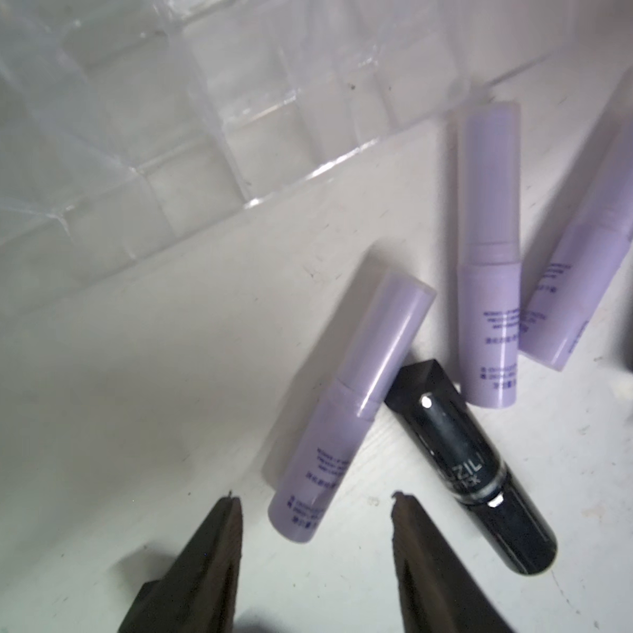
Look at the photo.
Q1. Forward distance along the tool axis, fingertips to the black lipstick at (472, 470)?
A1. 1.3 centimetres

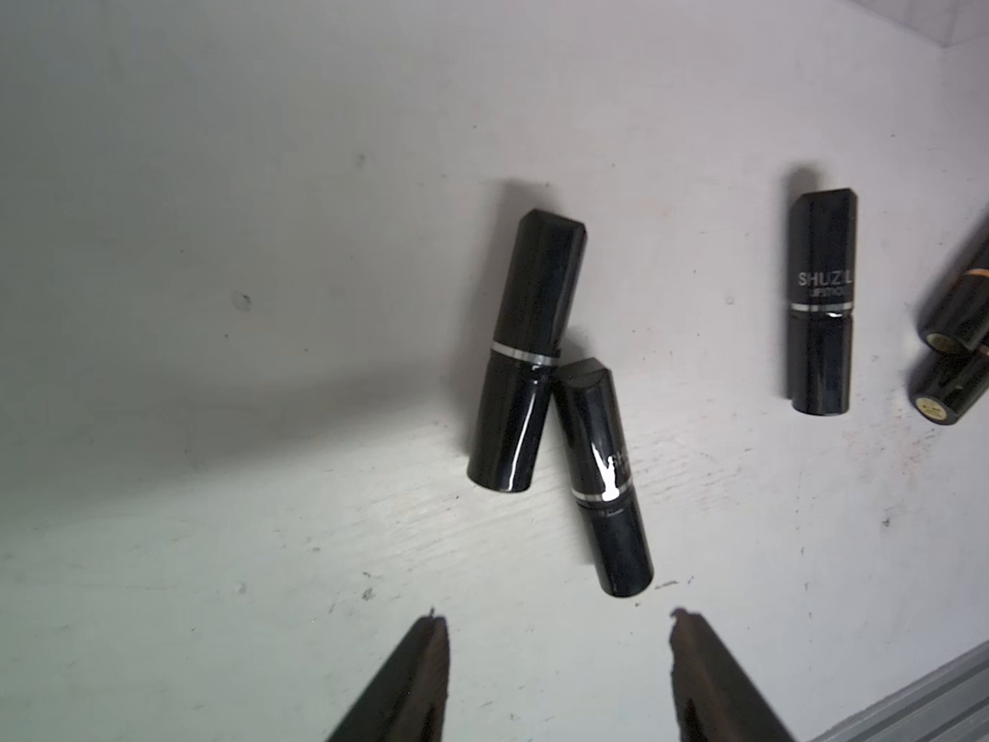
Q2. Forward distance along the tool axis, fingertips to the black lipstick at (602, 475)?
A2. 5.5 centimetres

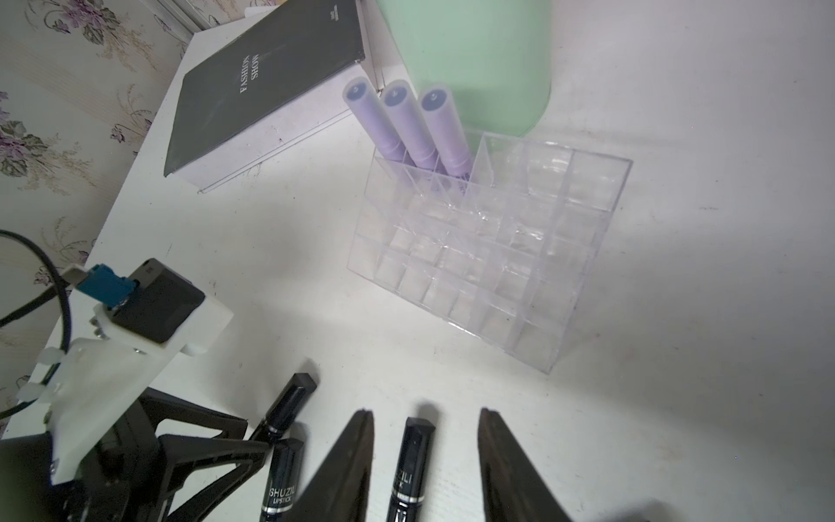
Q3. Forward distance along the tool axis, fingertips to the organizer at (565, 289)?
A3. 10.0 centimetres

